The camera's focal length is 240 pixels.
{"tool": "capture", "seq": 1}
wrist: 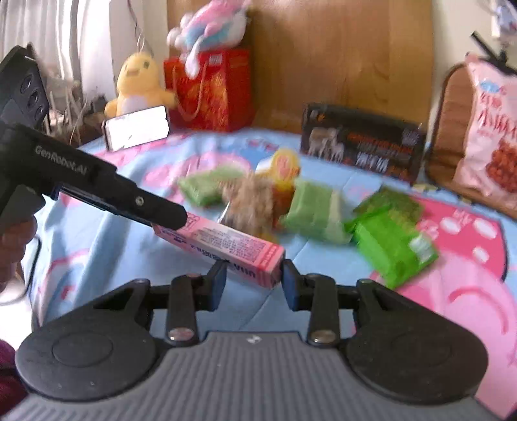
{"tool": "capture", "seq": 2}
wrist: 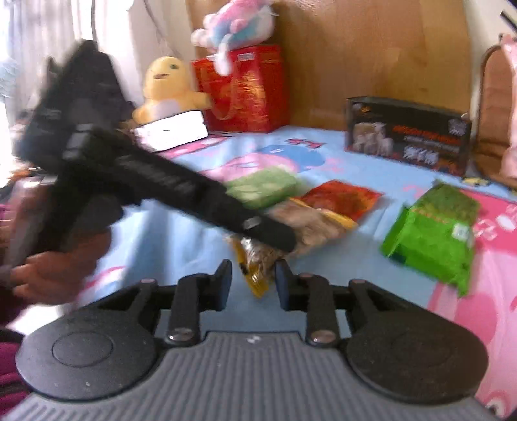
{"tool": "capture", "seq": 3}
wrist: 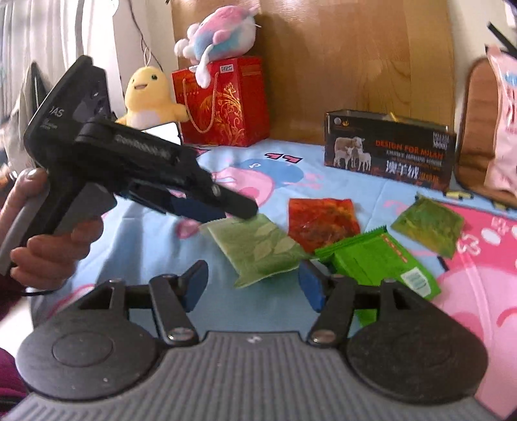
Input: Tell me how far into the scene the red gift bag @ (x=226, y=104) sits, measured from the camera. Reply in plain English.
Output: The z-distance from the camera to the red gift bag @ (x=226, y=104) is 46.9 centimetres.
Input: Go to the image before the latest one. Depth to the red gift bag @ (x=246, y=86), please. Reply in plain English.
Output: The red gift bag @ (x=246, y=86) sits 46.2 centimetres from the camera.
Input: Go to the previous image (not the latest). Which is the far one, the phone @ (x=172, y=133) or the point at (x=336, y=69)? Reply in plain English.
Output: Ranking the phone @ (x=172, y=133) and the point at (x=336, y=69) by depth, the farther comes out as the phone @ (x=172, y=133).
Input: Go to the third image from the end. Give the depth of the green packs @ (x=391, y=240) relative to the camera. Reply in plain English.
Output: The picture puts the green packs @ (x=391, y=240) at a depth of 17.6 centimetres.
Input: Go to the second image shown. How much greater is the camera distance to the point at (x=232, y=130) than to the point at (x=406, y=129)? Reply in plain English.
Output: The extra depth of the point at (x=232, y=130) over the point at (x=406, y=129) is 28.4 centimetres.
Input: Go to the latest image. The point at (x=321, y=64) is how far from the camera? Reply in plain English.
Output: The range from the camera to the point at (x=321, y=64) is 41.2 centimetres.
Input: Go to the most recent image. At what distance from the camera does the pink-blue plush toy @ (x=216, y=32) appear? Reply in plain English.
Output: The depth of the pink-blue plush toy @ (x=216, y=32) is 36.5 centimetres.
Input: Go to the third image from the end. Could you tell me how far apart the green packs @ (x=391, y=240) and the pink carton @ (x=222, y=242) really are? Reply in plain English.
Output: Measured in 3D, the distance from the green packs @ (x=391, y=240) to the pink carton @ (x=222, y=242) is 13.7 centimetres.
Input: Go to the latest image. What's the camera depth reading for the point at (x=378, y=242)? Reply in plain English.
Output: The point at (x=378, y=242) has a depth from the camera of 16.1 centimetres.
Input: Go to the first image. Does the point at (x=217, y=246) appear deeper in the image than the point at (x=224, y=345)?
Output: yep
